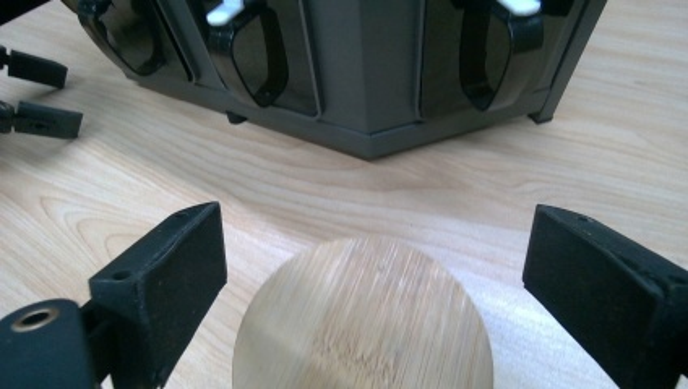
<question>Work out how far pixel (490,294) is from the camera's viewpoint. Answer in centimeters. No need to be exact. Spell it out.</question>
<answer>Eighteen centimetres.</answer>
<question>camera to pixel (443,305) distance pls
Answer in centimeters. No need to be exact. Spell it out.</question>
<answer>Ten centimetres.</answer>
<question>how far away is pixel (490,294) from pixel (341,205)
Answer in centimeters. No need to be exact. Spell it out.</question>
<answer>Ten centimetres.</answer>
<question>Could you tell me how far apart pixel (443,305) and pixel (322,81) really are (centimeters)? No need to be exact. Spell it out.</question>
<answer>Fifteen centimetres.</answer>
<question>does pixel (588,315) exceed 11 centimetres in distance from the camera
Yes or no?</question>
<answer>No.</answer>
